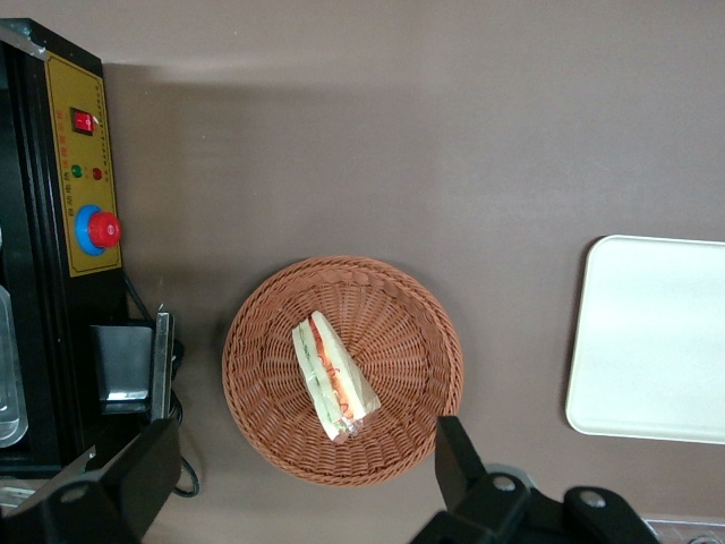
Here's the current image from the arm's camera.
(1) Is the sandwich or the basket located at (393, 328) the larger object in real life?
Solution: basket
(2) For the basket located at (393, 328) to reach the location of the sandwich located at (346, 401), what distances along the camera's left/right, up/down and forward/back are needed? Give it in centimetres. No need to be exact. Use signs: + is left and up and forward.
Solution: [6, -7, -9]
